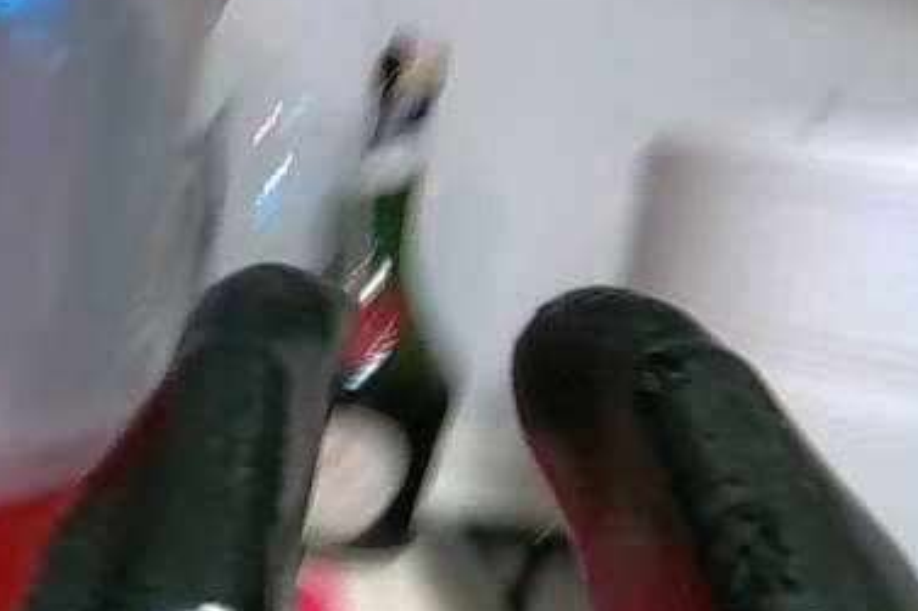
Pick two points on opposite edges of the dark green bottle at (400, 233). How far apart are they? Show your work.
True size ≈ 22.8 cm
Endpoints: (370, 548), (419, 41)
Apparent size = sqrt((419 - 370)^2 + (548 - 41)^2) = 509 px
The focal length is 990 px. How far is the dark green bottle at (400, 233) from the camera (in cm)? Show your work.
Distance = focal length * true size / apparent size = 990 * 22.8 / 509 = 44.3 cm
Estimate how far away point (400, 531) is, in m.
0.448
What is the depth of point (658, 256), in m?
0.378
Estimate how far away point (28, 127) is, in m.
0.311
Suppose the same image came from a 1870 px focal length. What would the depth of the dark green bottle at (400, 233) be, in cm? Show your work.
Distance = focal length * true size / apparent size = 1870 * 22.8 / 509 = 83.8 cm
